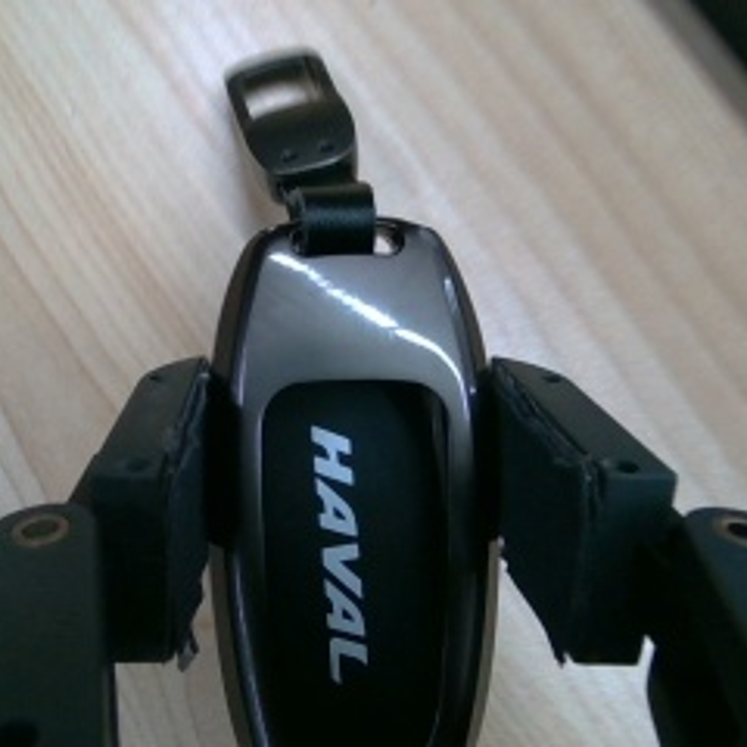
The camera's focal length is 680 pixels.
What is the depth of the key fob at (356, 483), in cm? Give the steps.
True size: about 3.3 cm
Opposite edges: (213, 487), (474, 481)
Size in the image = sqrt((474 - 213)^2 + (487 - 481)^2) = 261 px
Distance = focal length * true size / size in the image = 680 * 3.3 / 261 = 8.6 cm
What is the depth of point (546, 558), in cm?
7.7
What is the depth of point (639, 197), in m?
0.147
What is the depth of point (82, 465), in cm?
13.8
